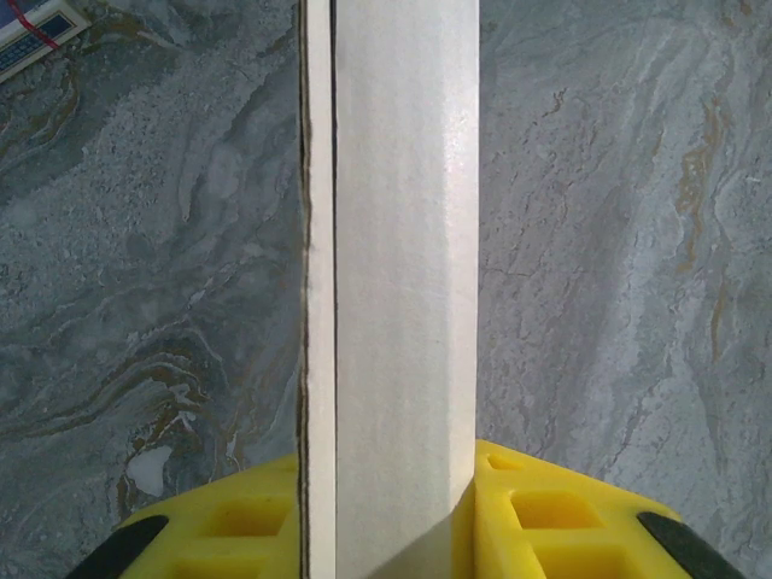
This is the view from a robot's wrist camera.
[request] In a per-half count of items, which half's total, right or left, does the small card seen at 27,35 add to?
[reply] left
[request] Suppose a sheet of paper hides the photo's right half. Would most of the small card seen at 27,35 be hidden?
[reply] no
